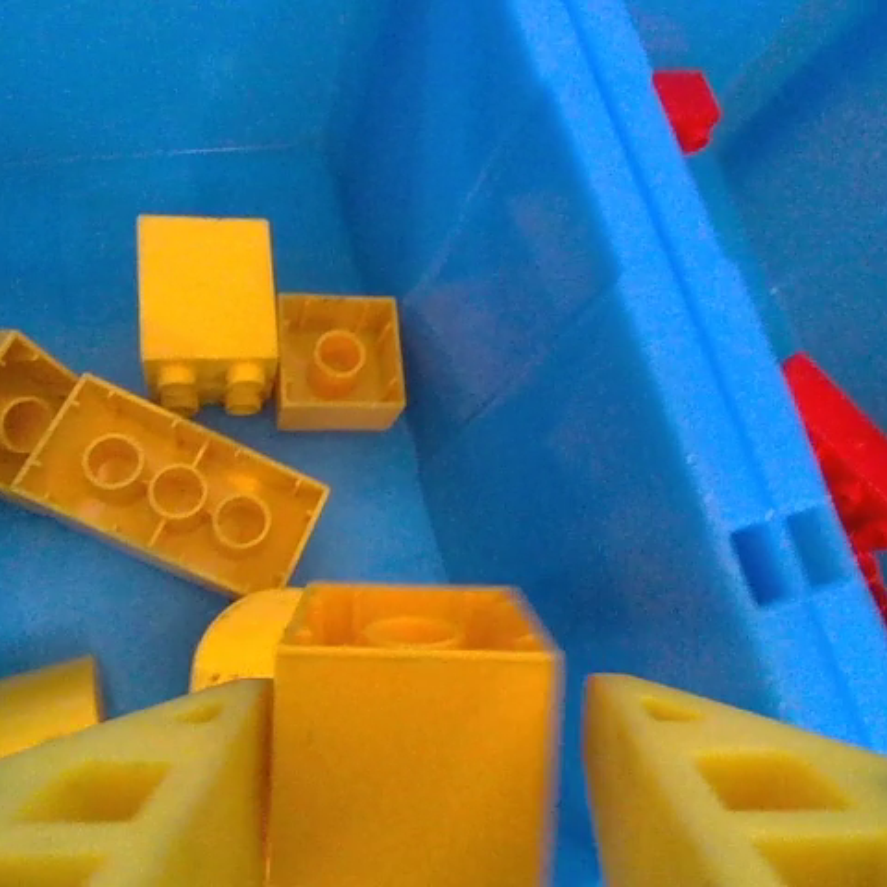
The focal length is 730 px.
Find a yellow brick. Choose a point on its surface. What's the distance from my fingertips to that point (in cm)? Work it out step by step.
Where the fingertips would meet: at (429, 717), depth ≈ 9.3 cm
Yellow brick: at (411, 741), depth ≈ 7.8 cm
Forward = object depth − fingertip depth = 7.8 − 9.3 = -1.5 cm
Right of the fingertips ≈ -0.2 cm
Down from the fingertips ≈ -0.3 cm
Straight-line distance = √(forward² + right² + down²) = √((-1.5)² + (-0.2)² + (-0.3)²) = 1.5 cm
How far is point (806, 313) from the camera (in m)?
0.242
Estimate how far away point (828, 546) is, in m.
0.104
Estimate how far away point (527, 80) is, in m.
0.121
